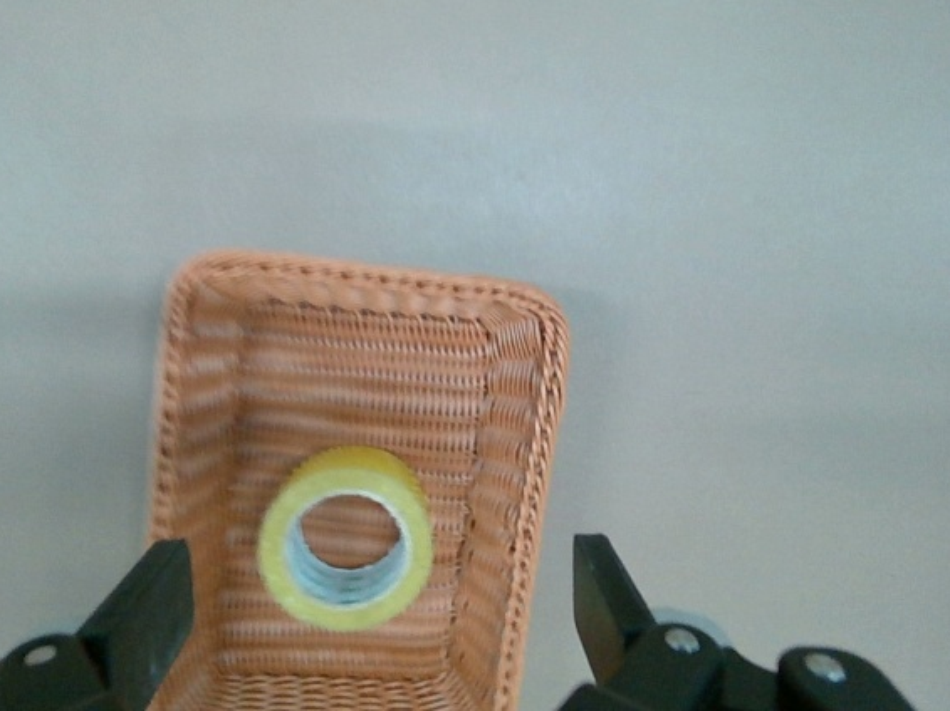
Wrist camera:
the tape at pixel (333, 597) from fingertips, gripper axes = 0.05 m to the left, 0.16 m down, 0.25 m forward.
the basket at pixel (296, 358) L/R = Left.
